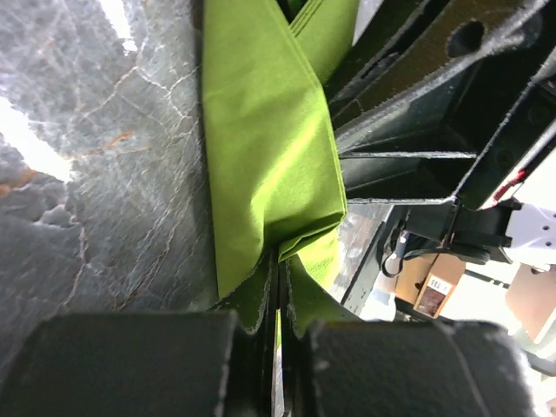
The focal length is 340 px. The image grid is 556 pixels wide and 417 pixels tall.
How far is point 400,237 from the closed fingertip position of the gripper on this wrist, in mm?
372

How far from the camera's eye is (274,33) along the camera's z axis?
3.42 inches

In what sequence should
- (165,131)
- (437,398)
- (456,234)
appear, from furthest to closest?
1. (456,234)
2. (165,131)
3. (437,398)

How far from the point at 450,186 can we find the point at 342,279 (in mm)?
206

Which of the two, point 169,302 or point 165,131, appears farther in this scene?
point 169,302

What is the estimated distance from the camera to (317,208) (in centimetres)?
11.5

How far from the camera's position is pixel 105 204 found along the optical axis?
7.7 cm

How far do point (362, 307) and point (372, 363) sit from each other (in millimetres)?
471

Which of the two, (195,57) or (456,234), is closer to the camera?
(195,57)

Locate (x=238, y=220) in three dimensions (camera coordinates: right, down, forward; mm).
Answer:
(-14, 3, 109)

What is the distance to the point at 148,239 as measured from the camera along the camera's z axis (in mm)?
92

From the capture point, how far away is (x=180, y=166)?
0.308 feet

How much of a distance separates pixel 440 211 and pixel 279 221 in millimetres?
405

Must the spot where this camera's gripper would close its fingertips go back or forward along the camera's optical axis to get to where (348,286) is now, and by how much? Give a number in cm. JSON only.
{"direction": "forward", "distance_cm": 21.0}

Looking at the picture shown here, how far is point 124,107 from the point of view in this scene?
74mm

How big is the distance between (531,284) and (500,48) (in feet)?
3.85

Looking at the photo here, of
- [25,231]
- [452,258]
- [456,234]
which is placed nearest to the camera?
[25,231]

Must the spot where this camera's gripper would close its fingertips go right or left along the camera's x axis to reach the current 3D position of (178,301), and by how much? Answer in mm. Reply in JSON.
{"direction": "left", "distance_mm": 33}

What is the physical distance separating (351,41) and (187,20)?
0.05 m

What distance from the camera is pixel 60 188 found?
0.07 metres

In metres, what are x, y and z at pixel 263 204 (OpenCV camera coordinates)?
(-0.006, -0.002, 0.108)

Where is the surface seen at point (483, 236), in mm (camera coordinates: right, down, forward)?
(247, 33, 415)

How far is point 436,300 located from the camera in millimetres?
809

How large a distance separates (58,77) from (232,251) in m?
0.07

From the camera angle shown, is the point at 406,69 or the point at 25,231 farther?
the point at 406,69

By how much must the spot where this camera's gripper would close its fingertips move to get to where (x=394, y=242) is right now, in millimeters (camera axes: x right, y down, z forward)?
(156, 27, 319)

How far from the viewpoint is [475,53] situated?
0.08 metres
